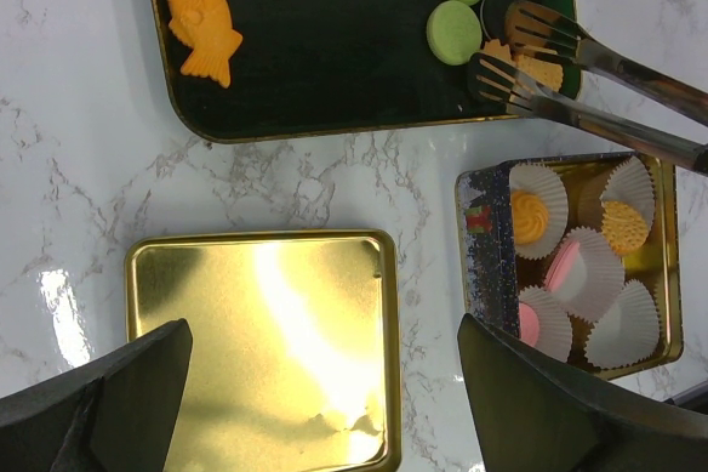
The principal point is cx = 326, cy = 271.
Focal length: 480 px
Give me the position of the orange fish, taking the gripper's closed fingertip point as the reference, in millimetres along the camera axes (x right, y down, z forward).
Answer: (-71, -162, 122)
